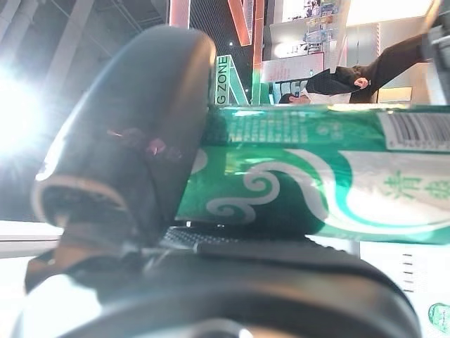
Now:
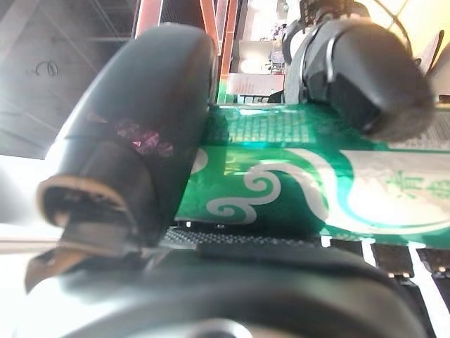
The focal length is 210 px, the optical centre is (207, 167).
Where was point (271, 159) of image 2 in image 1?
moved
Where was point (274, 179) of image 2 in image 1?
moved
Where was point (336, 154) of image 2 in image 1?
moved
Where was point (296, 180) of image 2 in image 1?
moved
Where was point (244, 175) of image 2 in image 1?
moved
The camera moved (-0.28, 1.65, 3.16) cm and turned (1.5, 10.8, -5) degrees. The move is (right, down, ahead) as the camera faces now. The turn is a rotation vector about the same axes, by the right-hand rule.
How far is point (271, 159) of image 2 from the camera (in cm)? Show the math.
In image 1: it moved, so can't triangulate
Depth by eye ≈ 7.3 cm
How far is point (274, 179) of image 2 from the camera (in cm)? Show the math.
In image 1: it moved, so can't triangulate
Depth by eye ≈ 7.4 cm
